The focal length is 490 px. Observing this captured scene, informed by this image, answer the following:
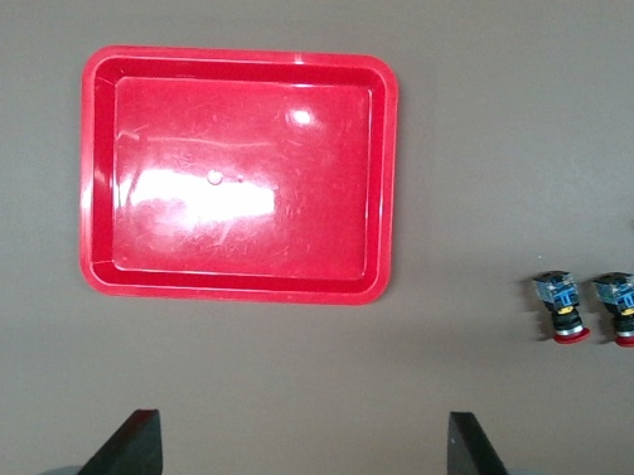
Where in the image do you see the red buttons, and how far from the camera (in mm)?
(557,308), 513 mm

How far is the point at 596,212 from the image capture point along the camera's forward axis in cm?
54.2

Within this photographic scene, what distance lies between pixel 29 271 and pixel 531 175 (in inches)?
22.72

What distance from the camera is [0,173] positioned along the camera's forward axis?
0.56 meters

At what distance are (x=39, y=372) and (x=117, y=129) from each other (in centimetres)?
29.2

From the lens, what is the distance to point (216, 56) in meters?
0.52

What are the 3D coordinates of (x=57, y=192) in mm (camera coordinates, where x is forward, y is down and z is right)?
(557, -50, -290)

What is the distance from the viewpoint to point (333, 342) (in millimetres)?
553

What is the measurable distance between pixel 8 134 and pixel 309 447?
0.49m

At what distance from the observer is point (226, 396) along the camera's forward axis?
55.7 cm

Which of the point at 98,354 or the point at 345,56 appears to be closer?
the point at 345,56

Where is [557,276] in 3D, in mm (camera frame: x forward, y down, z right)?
(520, 43, 263)

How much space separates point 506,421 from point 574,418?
8.0 centimetres

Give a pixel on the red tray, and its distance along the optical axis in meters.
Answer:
(237, 175), 0.551 meters

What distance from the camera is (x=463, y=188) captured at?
54.6 cm

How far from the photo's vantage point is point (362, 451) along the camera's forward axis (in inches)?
21.84

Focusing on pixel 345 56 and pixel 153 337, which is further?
pixel 153 337

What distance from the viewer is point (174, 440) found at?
0.56m
